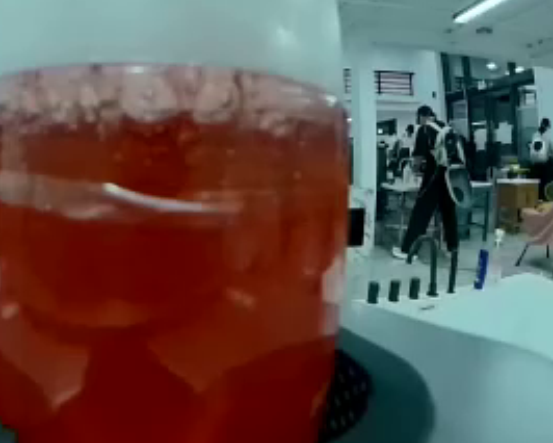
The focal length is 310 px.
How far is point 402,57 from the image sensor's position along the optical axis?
529.4cm

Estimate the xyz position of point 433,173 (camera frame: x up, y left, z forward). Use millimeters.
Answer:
(448, -1728, 3523)

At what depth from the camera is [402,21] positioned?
3683 millimetres

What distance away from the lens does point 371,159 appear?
13.022 ft

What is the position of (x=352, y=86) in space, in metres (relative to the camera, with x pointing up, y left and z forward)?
(1.647, -1.040, 3.906)

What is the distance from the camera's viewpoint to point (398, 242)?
4.268 metres

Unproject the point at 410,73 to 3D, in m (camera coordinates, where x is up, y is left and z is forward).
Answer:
(2.461, -2.547, 5.411)

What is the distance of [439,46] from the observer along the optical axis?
4006mm

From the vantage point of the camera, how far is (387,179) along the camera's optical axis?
4.429m

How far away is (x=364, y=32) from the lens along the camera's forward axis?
369.2 centimetres

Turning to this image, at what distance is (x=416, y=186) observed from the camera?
4071 millimetres

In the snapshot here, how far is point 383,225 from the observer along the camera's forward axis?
4.427 meters
